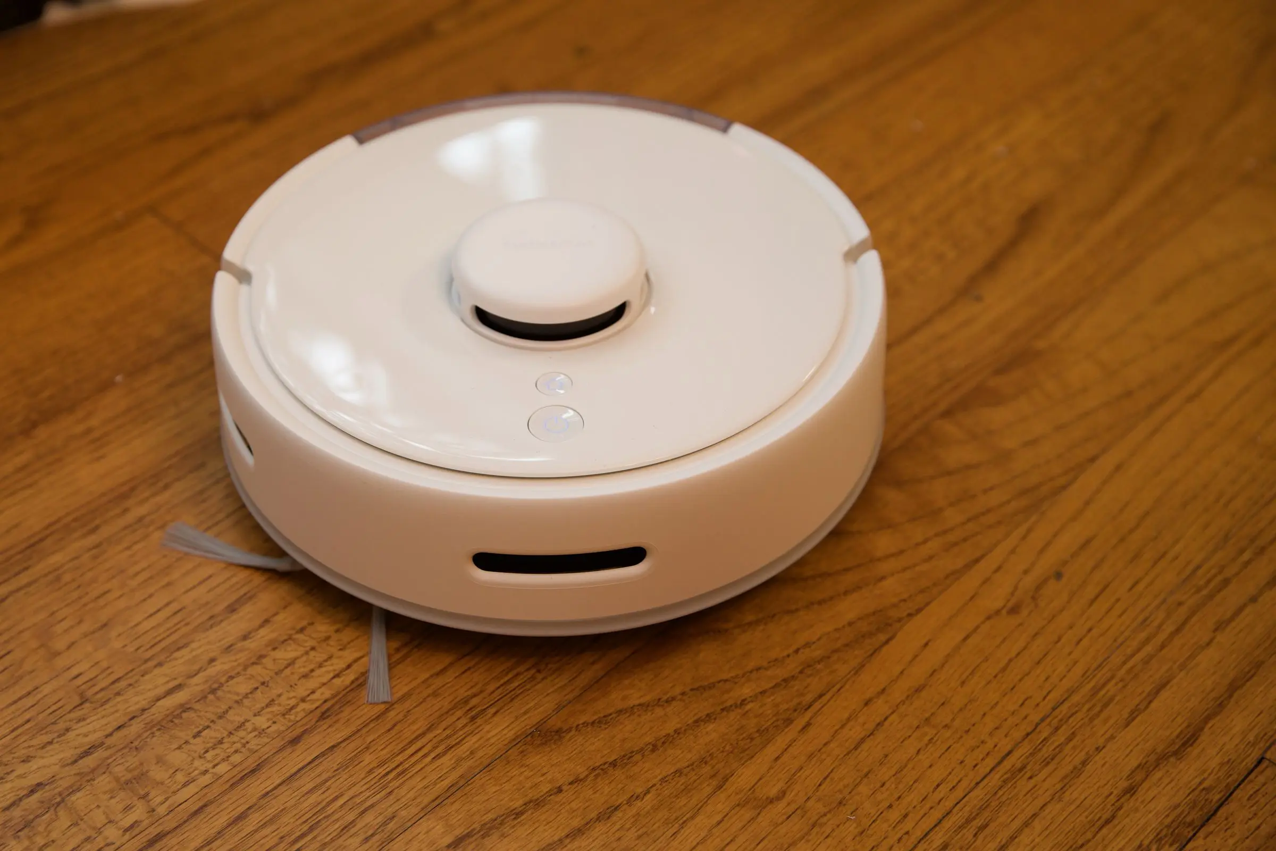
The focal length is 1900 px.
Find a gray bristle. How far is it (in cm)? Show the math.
Pixel: (221, 550)
Opposite edges: (164, 533), (300, 569)
Apparent span = √((300 - 164)² + (569 - 533)²) = 141 px
True span ≈ 5.4 cm
Distance = focal length × true span / apparent span = 1900 × 5.4 / 141 = 72.8 cm
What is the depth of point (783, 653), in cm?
70.0
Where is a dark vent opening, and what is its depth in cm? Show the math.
Pixel: (560, 561)
Opposite edges: (475, 564), (646, 557)
Apparent span = √((646 - 475)² + (564 - 557)²) = 171 px
True span ≈ 6.1 cm
Distance = focal length × true span / apparent span = 1900 × 6.1 / 171 = 67.8 cm
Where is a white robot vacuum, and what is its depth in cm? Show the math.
Pixel: (550, 363)
Opposite edges: (218, 373), (882, 352)
Apparent span = √((882 - 218)² + (373 - 352)²) = 664 px
True span ≈ 24.0 cm
Distance = focal length × true span / apparent span = 1900 × 24.0 / 664 = 68.7 cm
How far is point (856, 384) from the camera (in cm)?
68.3
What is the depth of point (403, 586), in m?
0.676
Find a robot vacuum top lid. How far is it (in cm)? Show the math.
Pixel: (550, 287)
Opposite edges: (254, 298), (846, 282)
Apparent span = √((846 - 254)² + (298 - 282)²) = 592 px
True span ≈ 21.9 cm
Distance = focal length × true span / apparent span = 1900 × 21.9 / 592 = 70.3 cm
